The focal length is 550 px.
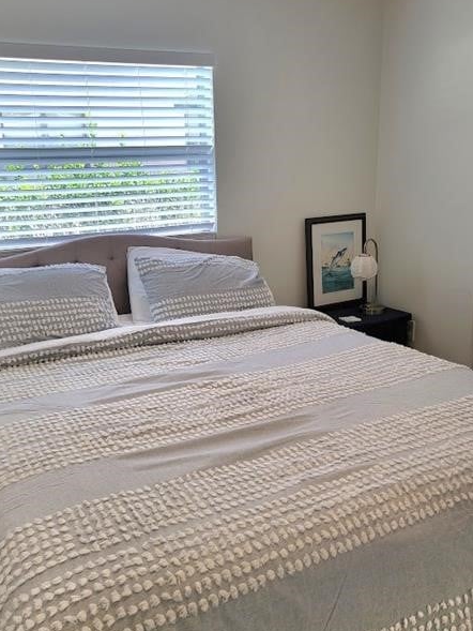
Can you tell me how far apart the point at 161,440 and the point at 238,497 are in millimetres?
331

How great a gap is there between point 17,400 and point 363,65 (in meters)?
2.77

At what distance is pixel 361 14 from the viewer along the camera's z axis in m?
3.23

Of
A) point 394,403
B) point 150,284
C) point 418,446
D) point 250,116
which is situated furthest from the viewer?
point 250,116

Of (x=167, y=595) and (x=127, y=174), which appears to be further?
(x=127, y=174)

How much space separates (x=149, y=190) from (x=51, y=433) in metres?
1.76

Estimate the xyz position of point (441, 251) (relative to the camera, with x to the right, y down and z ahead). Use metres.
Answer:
(1.15, -0.36, 3.16)

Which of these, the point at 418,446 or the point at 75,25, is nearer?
the point at 418,446

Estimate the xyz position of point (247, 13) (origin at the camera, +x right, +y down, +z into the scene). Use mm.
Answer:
(57, -1577, 2932)

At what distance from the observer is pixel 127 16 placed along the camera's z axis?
8.71ft

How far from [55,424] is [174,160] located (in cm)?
184

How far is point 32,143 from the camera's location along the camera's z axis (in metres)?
2.58

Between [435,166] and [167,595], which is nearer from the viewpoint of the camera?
[167,595]

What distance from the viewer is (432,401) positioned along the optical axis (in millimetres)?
1646

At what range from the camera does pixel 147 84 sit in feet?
9.15

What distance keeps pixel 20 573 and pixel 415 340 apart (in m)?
2.88

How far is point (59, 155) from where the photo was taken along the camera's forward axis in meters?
2.64

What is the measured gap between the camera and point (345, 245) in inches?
137

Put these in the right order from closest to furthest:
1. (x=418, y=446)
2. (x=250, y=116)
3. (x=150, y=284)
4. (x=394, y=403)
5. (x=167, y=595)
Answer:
1. (x=167, y=595)
2. (x=418, y=446)
3. (x=394, y=403)
4. (x=150, y=284)
5. (x=250, y=116)

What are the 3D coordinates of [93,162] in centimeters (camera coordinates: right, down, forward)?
(-71, -76, 273)

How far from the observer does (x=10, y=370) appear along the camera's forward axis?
193 centimetres

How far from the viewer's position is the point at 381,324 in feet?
10.5

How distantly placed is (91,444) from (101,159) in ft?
5.83
